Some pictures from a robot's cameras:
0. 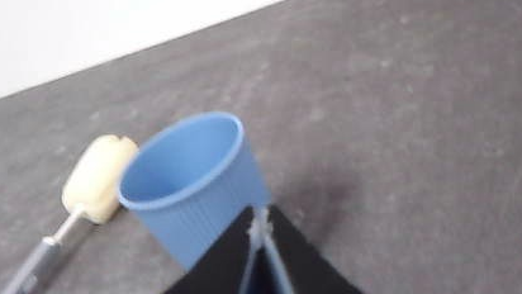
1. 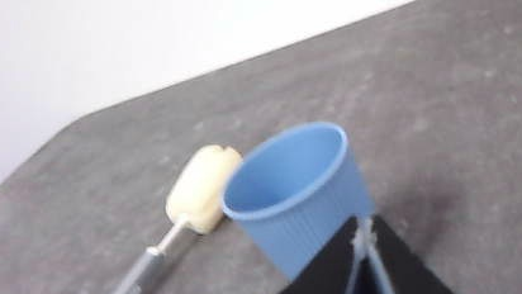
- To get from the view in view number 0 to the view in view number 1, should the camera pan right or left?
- Left
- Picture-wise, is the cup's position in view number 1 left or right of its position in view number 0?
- Right
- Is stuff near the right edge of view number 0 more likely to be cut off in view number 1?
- Yes
